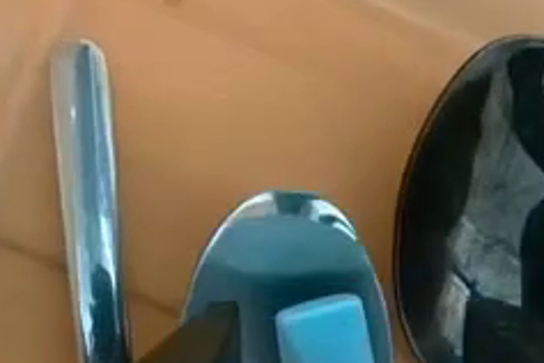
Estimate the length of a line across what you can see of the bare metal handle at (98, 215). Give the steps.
Real size ≈ 1.0 cm
Opposite edges: (62, 219), (120, 214)
Size in pixels = sqrt((120 - 62)^2 + (219 - 214)^2) = 58 px
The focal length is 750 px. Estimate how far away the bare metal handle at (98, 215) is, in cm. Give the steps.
Distance from the camera = focal length * real size / size in pixels = 750 * 1.0 / 58 = 12.9 cm
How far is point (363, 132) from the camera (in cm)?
15.0
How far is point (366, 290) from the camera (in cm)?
13.0
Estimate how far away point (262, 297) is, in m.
0.125
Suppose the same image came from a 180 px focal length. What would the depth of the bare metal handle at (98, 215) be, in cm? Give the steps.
Distance from the camera = focal length * real size / size in pixels = 180 * 1.0 / 58 = 3.1 cm
